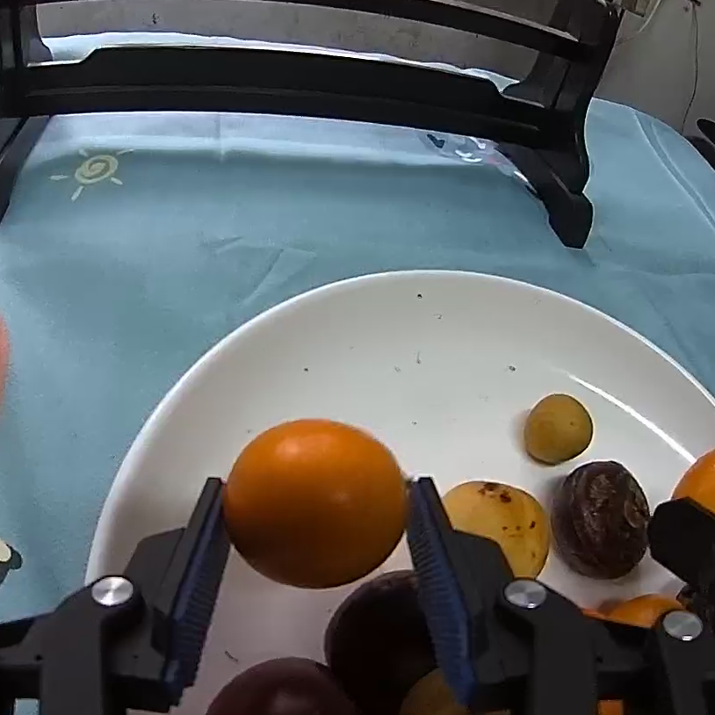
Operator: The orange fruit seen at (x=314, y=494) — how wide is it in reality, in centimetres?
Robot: Width-wise, the orange fruit seen at (x=314, y=494) comes in at 3.7 cm.
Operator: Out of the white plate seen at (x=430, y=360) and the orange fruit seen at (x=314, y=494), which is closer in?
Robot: Comparing how far the white plate seen at (x=430, y=360) and the orange fruit seen at (x=314, y=494) are from the camera, the nearer is the orange fruit.
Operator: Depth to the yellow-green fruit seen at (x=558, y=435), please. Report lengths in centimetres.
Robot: The yellow-green fruit seen at (x=558, y=435) appears at a camera distance of 17.8 cm.
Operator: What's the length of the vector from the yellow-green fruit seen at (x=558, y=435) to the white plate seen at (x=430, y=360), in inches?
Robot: Taking depth into account, the yellow-green fruit seen at (x=558, y=435) and the white plate seen at (x=430, y=360) are 2.3 in apart.
